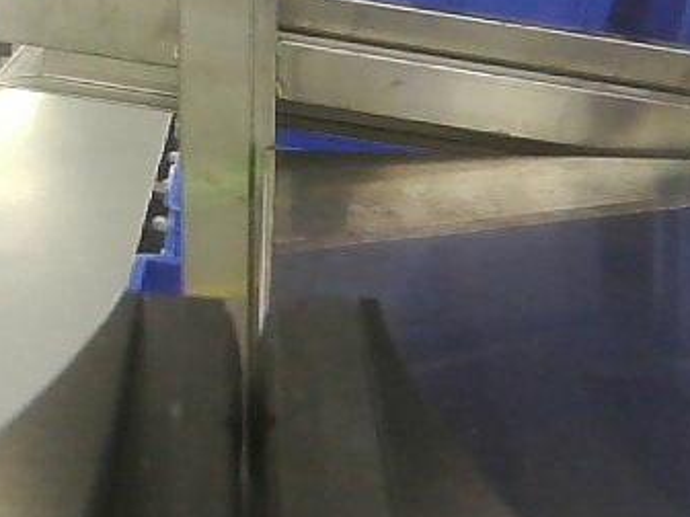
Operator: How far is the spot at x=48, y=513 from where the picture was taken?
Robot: Approximately 7.5 centimetres.
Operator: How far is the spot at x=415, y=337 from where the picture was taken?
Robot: Approximately 44.2 centimetres.
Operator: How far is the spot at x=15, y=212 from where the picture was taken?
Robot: Approximately 223.7 centimetres.
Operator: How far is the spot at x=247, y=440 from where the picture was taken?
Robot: Approximately 9.4 centimetres.
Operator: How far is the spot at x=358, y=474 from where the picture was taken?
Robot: Approximately 8.6 centimetres.
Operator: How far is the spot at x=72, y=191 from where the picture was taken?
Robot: Approximately 235.5 centimetres.
